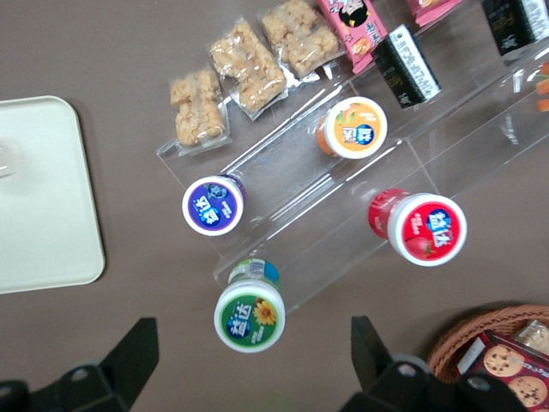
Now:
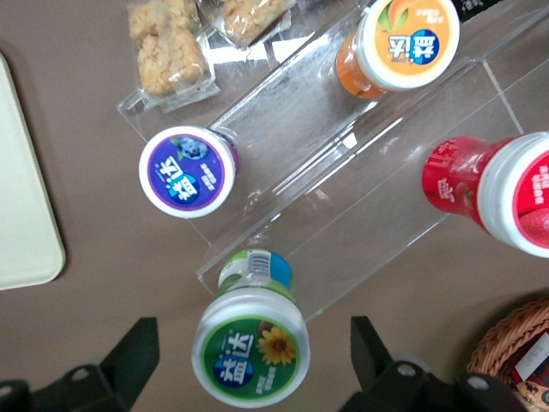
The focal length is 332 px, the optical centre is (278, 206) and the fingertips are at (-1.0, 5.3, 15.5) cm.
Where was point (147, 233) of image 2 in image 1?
[170, 247]
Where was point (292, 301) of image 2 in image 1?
[276, 289]
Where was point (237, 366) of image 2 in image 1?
[240, 325]
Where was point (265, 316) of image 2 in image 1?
[259, 294]
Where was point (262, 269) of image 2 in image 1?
[258, 270]
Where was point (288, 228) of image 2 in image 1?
[278, 246]
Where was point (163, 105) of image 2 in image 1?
[191, 152]
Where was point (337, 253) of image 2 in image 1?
[311, 264]
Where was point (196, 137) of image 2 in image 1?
[219, 184]
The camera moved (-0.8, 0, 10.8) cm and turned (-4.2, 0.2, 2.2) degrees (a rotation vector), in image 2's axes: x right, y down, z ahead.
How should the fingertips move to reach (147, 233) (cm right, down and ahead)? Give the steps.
Match in image 1: (170, 247)
Lens distortion: small
Without the rotation = (170, 247) rotated by (4.2, -0.2, -2.2) degrees = (171, 227)
Disparity in x = 171 − 147 = 24 px
Pixels from centre = 171 − 278 = -107 px
Depth = (focal length × move right − pixels from centre × move ahead) / disparity = (332 × (-0.8) − (-107) × 10.8) / 24 = (-265.6 − (-1155.6)) / 24 = 890 / 24 = 37.1 cm
Right of the camera = (x − centre x) × depth / focal length = (147 − 278) × 37.1 / 332 = -14.6 cm
Down from the camera = (y − centre y) × depth / focal length = (233 − 206) × 37.1 / 332 = 3.0 cm
From the fingertips = (right, down, depth) − fingertips = (-14.6, 3.0, 37.1) − (-1.0, 5.3, 15.5) = (-13.6, -2.3, 21.6) cm
Would closing now pinch that exact spot? no
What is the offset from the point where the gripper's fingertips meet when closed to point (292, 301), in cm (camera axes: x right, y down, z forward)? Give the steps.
Match in image 1: (276, 289)
Lens distortion: small
Without the rotation = (276, 289) rotated by (4.2, -0.2, -2.2) degrees = (278, 264)
Disparity in y = 264 − 301 = -37 px
Pixels from centre = 264 − 206 = 58 px
Depth = (focal length × move down − pixels from centre × move ahead) / disparity = (332 × 0 − 58 × 10.8) / (-37) = (0 − 626.4) / (-37) = -626.4 / (-37) = 16.9 cm
Right of the camera = (x − centre x) × depth / focal length = (292 − 278) × 16.9 / 332 = 0.7 cm
Down from the camera = (y − centre y) × depth / focal length = (301 − 206) × 16.9 / 332 = 4.8 cm
From the fingertips = (right, down, depth) − fingertips = (0.7, 4.8, 16.9) − (-1.0, 5.3, 15.5) = (1.7, -0.5, 1.4) cm
Would closing now pinch that exact spot? maybe
